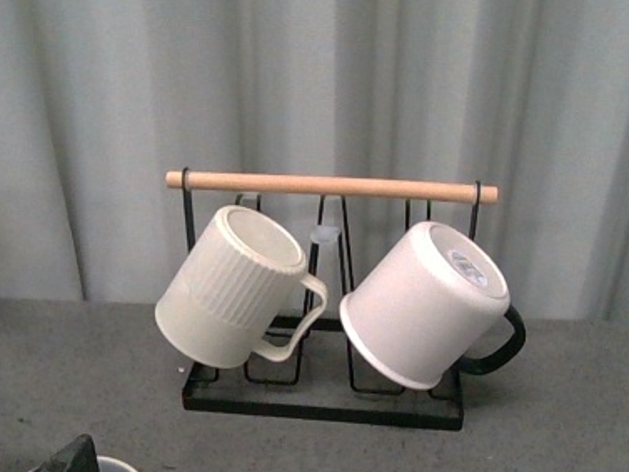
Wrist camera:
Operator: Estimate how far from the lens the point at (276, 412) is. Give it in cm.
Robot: Roughly 52.3 cm
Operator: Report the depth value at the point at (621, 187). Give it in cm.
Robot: Roughly 61.9 cm
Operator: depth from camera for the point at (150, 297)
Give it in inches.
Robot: Roughly 27.3 in
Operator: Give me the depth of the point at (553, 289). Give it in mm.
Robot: Roughly 674 mm
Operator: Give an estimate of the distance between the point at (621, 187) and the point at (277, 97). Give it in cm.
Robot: Roughly 32.5 cm
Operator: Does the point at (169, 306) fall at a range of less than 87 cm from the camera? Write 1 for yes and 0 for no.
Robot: 1
